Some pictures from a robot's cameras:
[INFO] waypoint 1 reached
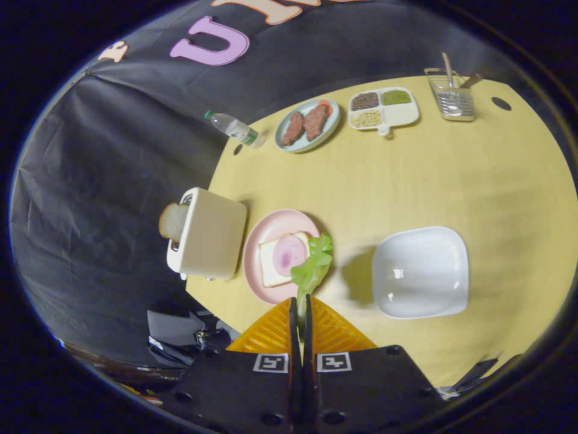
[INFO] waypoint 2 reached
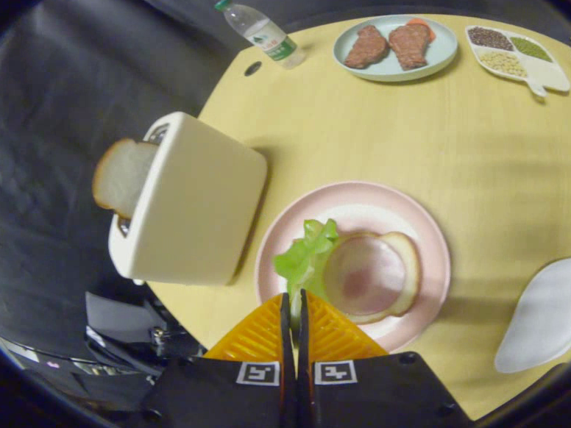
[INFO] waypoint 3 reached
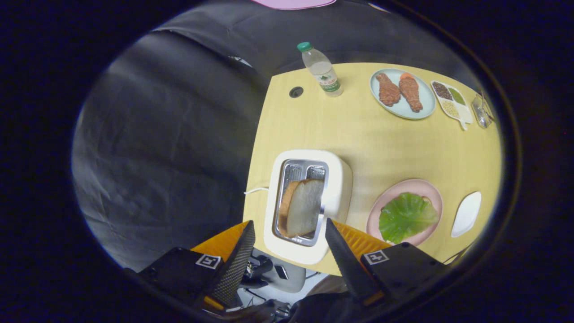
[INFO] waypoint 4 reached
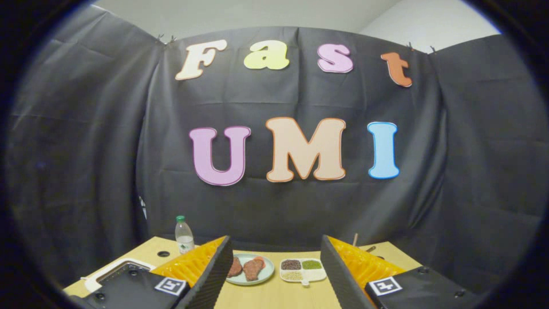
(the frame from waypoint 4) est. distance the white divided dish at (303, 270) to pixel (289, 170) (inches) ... 18.9
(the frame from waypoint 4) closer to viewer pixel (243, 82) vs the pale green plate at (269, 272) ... pale green plate at (269, 272)
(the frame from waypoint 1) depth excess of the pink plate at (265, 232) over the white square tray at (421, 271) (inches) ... 8.5
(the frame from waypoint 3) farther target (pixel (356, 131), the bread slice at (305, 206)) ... pixel (356, 131)
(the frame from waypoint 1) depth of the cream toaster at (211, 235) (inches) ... 17.3
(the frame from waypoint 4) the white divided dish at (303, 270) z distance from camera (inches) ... 21.1
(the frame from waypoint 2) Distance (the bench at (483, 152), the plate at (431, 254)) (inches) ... 5.7
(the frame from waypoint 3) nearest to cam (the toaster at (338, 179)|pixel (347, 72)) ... toaster at (338, 179)
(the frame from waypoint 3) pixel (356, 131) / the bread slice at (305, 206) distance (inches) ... 10.9
